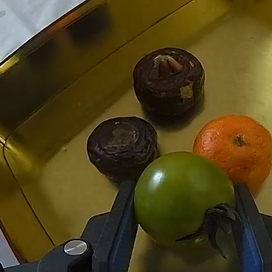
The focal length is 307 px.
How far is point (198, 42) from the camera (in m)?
0.204
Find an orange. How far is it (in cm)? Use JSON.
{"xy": [234, 144], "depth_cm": 13.1}
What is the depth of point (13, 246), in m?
0.093
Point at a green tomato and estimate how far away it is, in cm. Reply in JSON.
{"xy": [182, 196], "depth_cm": 9.7}
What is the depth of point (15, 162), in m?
0.167
